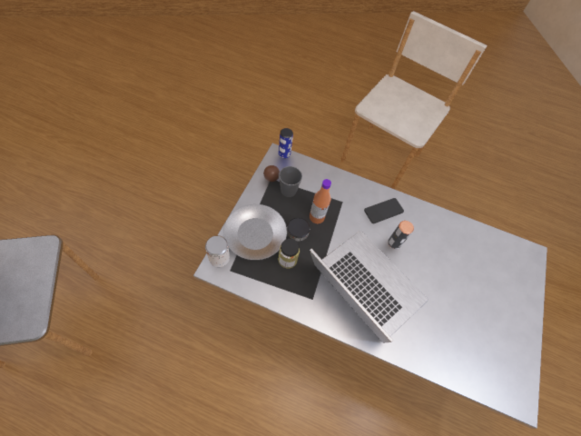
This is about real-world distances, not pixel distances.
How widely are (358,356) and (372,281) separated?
73.5 centimetres

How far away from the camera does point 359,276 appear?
129.8cm

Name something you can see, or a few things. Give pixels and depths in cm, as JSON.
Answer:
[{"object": "jar", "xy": [289, 253], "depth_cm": 120.8}, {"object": "can", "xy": [400, 234], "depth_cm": 128.6}, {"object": "phone", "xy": [383, 211], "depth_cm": 145.1}, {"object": "plate", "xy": [255, 232], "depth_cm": 136.2}]

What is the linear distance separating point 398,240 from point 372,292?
0.213m

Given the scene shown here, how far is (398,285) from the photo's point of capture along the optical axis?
1294mm

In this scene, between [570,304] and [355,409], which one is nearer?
[355,409]

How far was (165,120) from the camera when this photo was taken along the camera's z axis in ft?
8.273

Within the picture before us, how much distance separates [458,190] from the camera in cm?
242.8

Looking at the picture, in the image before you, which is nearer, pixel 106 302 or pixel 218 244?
pixel 218 244

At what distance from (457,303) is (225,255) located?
0.830 meters

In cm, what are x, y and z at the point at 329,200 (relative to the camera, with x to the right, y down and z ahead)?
(13.6, -6.2, 128.6)

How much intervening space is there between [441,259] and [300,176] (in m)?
0.615

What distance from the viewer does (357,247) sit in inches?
53.37

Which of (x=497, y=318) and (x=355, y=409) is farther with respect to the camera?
(x=355, y=409)

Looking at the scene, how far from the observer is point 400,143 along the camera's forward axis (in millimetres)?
2595

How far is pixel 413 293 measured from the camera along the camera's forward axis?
1.283 metres

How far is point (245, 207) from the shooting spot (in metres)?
1.389

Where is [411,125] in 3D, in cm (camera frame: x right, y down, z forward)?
(67.9, -51.6, 204.5)
